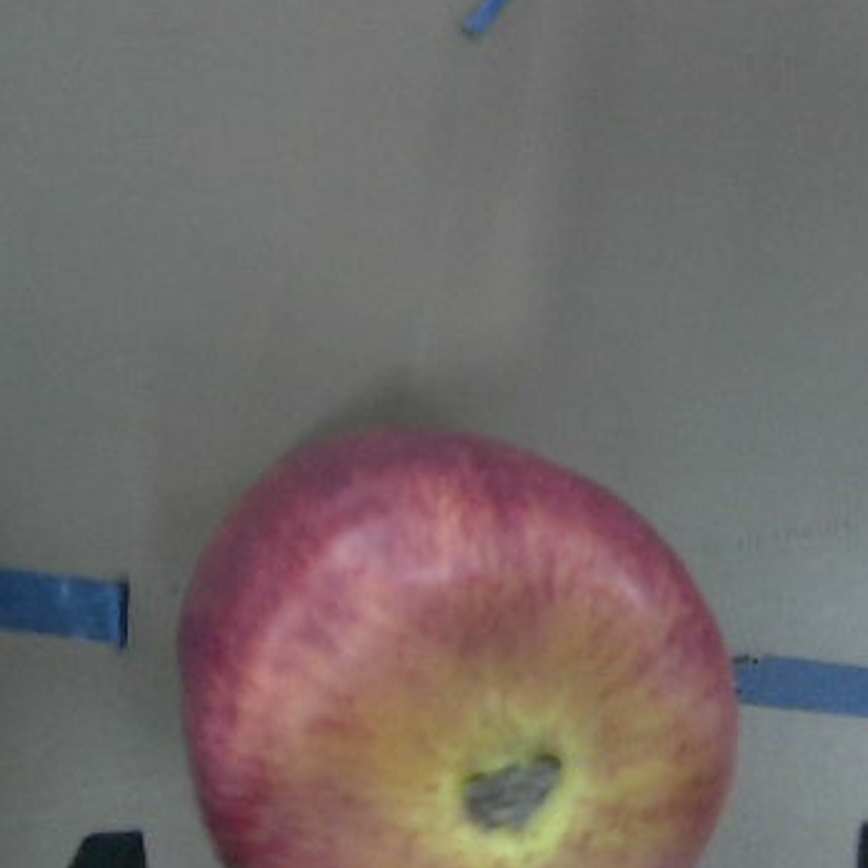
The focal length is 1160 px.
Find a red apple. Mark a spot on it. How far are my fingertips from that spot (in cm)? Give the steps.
Where the fingertips would meet: pixel (494, 853), depth ~ 16.0 cm
Red apple: pixel (456, 671), depth ~ 14.3 cm
Ahead = object depth - fingertip depth = 14.3 - 16.0 = -1.7 cm
Right of the fingertips ~ -0.6 cm
Down from the fingertips ~ -2.9 cm
Total distance = sqrt(ahead**2 + right**2 + down**2) = sqrt((-1.7)**2 + (-0.6)**2 + (-2.9)**2) = 3.4 cm
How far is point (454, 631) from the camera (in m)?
0.142
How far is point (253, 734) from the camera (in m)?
0.145
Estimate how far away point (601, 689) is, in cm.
14.8
